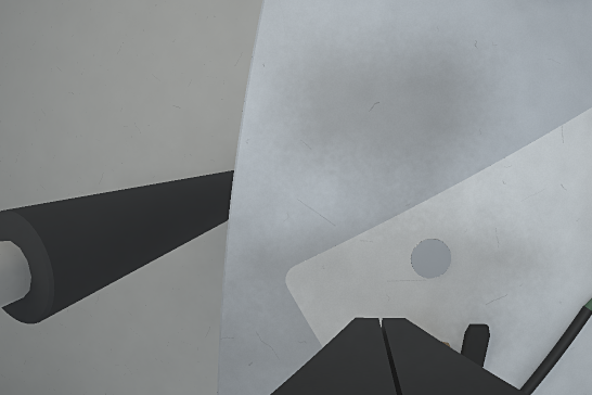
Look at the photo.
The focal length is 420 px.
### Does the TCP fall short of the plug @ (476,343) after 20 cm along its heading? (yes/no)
No

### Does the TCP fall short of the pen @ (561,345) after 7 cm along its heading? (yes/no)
Yes

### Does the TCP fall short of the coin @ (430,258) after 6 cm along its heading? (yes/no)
Yes

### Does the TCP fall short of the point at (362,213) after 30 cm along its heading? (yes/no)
No

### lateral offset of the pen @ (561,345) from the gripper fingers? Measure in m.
right 0.133

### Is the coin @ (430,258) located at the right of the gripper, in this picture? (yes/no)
Yes

